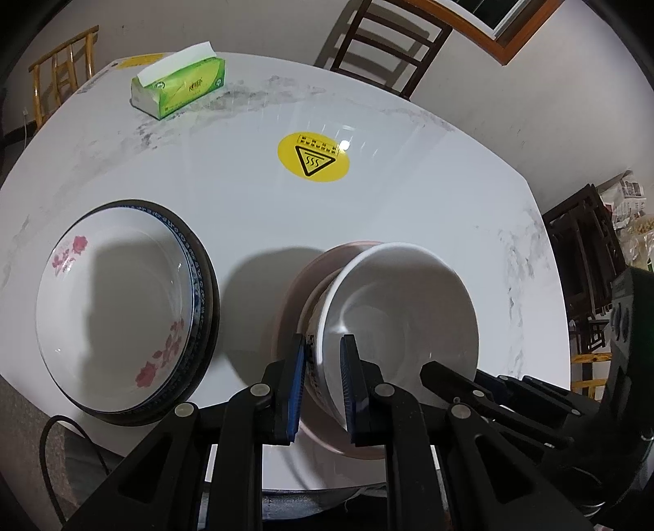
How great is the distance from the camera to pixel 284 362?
9.9cm

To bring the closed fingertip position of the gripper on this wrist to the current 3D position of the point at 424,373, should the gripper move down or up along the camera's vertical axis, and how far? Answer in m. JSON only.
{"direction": "down", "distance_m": 0.026}

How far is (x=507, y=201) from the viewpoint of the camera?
18.11 inches

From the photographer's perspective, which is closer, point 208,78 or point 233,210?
point 233,210

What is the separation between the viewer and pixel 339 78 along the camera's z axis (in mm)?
417

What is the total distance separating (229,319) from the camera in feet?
0.68

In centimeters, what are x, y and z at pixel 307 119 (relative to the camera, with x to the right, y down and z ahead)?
(-2.7, -24.4, 32.9)

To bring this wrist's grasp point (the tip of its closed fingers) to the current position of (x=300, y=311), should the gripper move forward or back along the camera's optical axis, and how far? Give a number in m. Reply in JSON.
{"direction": "forward", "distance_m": 0.031}

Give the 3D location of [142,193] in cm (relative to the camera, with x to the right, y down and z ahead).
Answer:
(-20.3, -9.4, 21.4)

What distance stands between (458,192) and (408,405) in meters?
0.43

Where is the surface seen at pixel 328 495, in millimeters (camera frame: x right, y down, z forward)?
(3, 220, 184)

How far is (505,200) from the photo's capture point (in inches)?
17.98

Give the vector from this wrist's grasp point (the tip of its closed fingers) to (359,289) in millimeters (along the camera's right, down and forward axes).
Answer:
(23, -27, 37)

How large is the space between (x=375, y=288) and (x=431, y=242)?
189 millimetres

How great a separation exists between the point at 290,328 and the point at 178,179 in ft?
0.70

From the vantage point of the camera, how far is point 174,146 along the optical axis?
0.803ft

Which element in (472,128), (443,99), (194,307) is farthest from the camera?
(472,128)

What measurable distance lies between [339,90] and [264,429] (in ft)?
1.75

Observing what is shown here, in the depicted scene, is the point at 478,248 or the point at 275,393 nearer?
the point at 275,393

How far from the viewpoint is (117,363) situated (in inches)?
6.02

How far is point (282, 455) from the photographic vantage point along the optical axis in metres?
0.18

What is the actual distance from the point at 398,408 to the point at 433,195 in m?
0.36

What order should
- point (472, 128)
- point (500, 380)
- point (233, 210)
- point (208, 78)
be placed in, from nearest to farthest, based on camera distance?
1. point (500, 380)
2. point (233, 210)
3. point (208, 78)
4. point (472, 128)

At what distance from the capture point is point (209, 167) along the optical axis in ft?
0.82

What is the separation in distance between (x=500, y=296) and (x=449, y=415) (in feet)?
1.19

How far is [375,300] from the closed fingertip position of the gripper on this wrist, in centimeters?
6.1

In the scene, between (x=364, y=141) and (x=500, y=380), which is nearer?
(x=500, y=380)
